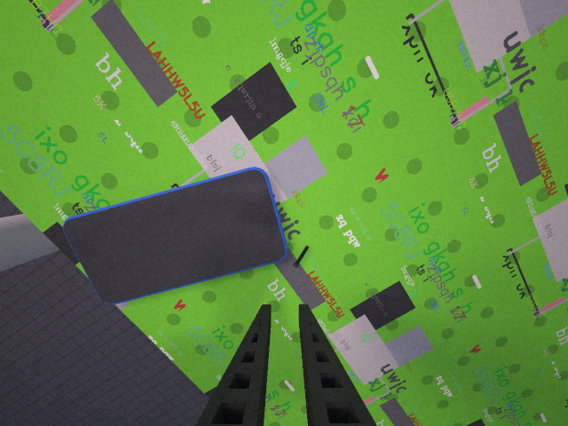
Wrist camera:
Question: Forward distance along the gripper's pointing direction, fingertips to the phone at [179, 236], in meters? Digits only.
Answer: 0.059

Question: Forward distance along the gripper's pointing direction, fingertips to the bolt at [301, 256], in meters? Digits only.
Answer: 0.067

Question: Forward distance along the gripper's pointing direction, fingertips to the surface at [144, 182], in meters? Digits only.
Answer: 0.066

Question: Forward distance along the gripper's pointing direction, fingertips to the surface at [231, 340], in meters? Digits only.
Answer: 0.070

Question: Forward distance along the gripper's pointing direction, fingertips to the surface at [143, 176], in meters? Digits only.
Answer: 0.066

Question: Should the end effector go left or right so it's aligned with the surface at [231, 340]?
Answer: left

